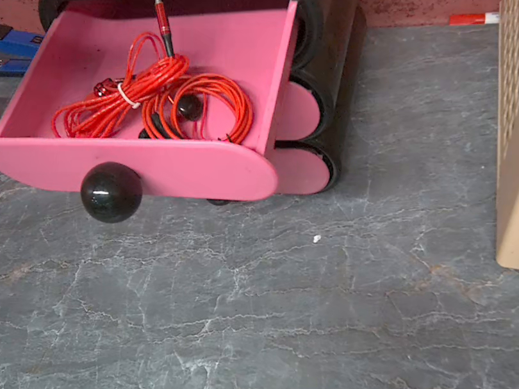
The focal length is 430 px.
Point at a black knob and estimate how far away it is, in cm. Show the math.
Position in the image: (111, 194)
Edge pixels: (80, 192), (141, 192)
Apparent size = 141 - 80 = 61 px
Physical size: about 3.0 cm
Depth = focal length * physical size / apparent size = 430 * 3.0 / 61 = 21.1 cm
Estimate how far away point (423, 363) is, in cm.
28.2
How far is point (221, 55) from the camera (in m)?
0.285
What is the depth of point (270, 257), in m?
0.351
